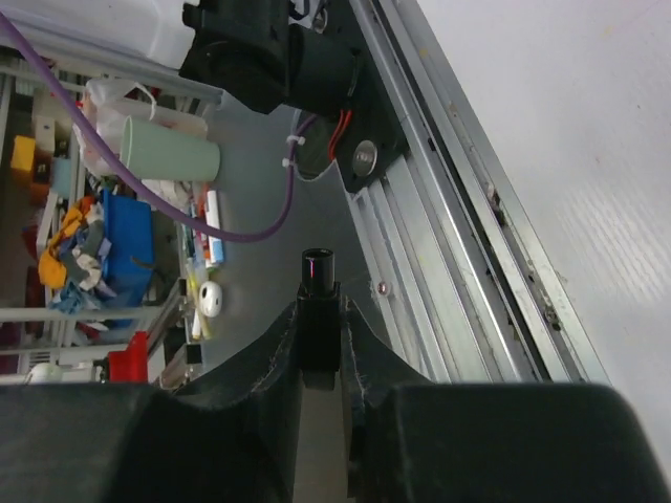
The spot at pixel (301,216) and the short dark tube at (318,300): which of them is farther from the lens?
Out of the spot at pixel (301,216) and the short dark tube at (318,300), the one further from the camera is the spot at pixel (301,216).
please estimate depth for the spot at pixel (365,42)
In this image, the depth of the spot at pixel (365,42) is roughly 0.335 m.
The spot at pixel (104,447) — depth?
In this image, the depth of the spot at pixel (104,447) is roughly 0.030 m.
Would you say the spot at pixel (474,170) is behind the spot at pixel (368,429), depth-wise, from the camera's view? Answer yes or no.
yes
